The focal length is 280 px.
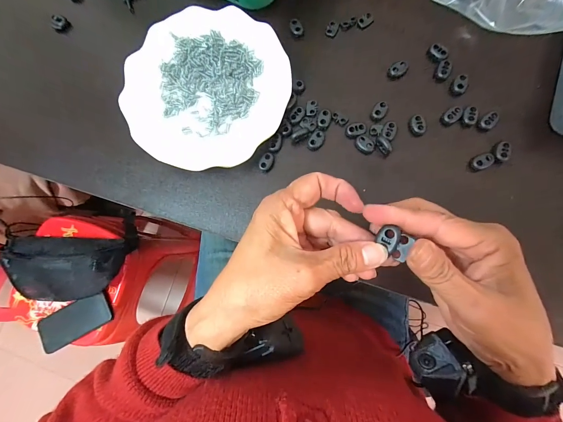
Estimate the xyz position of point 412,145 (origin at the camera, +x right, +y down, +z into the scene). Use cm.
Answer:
(14.0, -7.0, 29.9)

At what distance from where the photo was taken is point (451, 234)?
0.17m

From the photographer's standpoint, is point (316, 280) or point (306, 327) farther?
point (306, 327)

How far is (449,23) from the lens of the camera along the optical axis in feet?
1.00

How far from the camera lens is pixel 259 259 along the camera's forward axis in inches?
6.77

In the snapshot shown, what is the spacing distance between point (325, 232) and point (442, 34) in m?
0.28

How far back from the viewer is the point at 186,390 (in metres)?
0.19

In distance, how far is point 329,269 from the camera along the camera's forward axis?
171mm

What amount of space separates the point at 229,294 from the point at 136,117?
0.791ft

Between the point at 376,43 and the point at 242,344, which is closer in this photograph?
the point at 242,344

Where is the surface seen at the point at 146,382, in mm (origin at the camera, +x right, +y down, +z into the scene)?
(-89, 113, 185)

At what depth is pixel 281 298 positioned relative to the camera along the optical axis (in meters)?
0.16

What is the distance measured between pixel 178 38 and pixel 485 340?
1.287 feet

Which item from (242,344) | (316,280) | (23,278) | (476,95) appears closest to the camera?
(316,280)

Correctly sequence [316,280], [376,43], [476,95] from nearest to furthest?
[316,280]
[476,95]
[376,43]

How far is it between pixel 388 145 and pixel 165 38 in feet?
0.90

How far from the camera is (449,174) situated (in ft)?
0.95

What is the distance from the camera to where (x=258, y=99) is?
31.1cm

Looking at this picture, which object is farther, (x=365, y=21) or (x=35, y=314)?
(x=35, y=314)

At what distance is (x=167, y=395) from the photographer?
187 millimetres

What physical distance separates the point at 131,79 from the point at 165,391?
30.9 centimetres

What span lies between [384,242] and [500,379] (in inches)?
4.91

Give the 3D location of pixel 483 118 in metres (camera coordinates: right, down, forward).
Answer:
(0.204, -0.094, 0.284)
